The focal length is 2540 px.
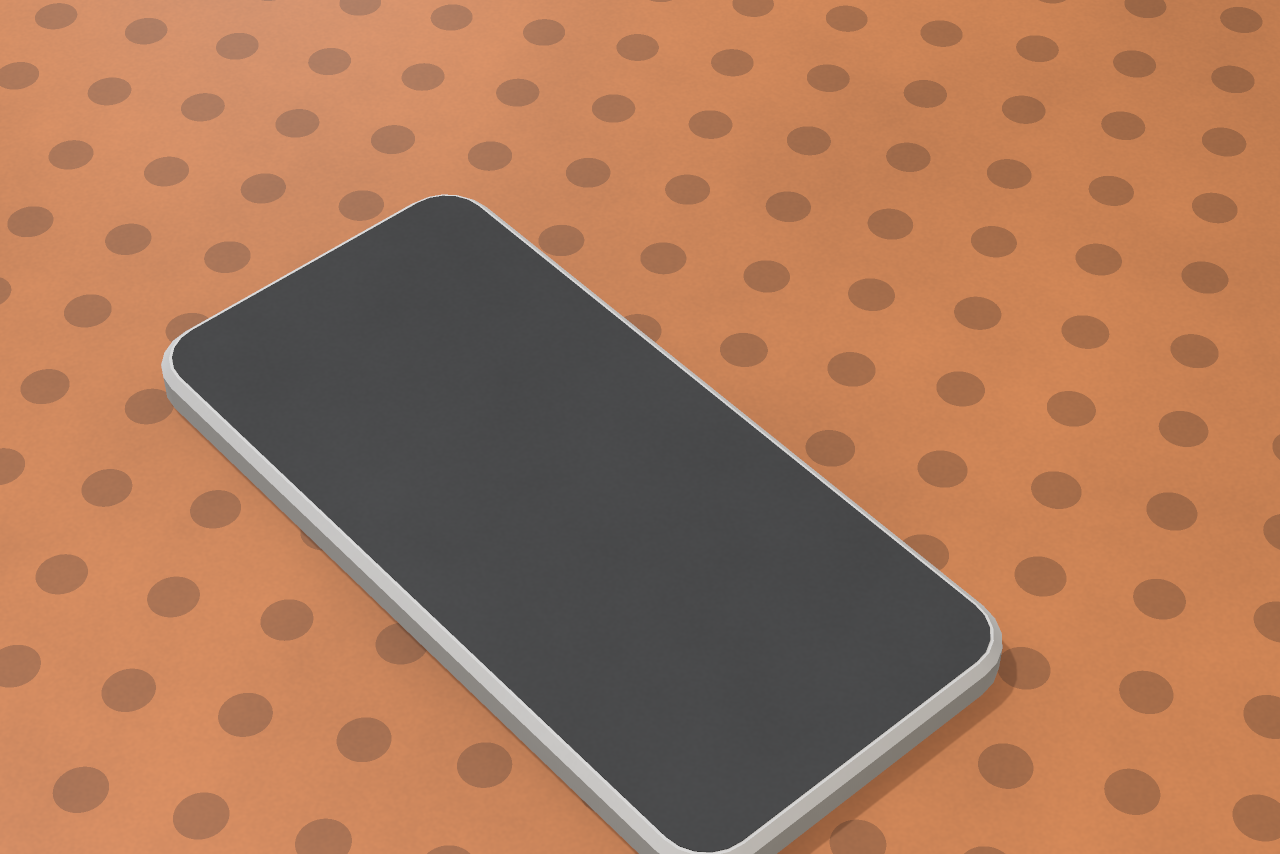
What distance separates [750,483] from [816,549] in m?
0.017

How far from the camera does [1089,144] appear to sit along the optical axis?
489 mm

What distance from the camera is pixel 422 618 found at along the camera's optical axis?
1.312ft

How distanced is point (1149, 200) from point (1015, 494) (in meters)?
0.081

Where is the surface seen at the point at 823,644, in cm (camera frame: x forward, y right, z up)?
(39.6, 2.9, -3.4)

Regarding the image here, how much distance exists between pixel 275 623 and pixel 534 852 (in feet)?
0.200

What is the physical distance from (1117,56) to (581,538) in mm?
170

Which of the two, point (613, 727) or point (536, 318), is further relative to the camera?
point (536, 318)

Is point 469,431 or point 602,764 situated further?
point 469,431

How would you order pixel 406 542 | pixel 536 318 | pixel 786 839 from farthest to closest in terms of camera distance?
1. pixel 536 318
2. pixel 406 542
3. pixel 786 839

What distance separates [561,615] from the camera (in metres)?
0.399

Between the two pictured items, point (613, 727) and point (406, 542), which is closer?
point (613, 727)

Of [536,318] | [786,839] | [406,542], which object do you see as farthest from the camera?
[536,318]

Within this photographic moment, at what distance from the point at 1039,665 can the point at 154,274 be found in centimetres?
17.6

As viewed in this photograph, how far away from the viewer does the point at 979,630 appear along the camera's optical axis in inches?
15.66

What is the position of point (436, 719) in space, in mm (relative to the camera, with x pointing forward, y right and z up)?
(396, -32, -46)

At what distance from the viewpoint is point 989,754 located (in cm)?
39.2

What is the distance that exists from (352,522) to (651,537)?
0.049 metres

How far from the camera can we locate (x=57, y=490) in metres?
0.428

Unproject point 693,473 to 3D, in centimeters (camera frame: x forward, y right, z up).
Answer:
(42.0, 0.9, -0.8)

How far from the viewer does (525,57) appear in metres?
0.506

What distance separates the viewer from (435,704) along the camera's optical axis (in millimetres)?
398

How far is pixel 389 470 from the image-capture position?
420mm
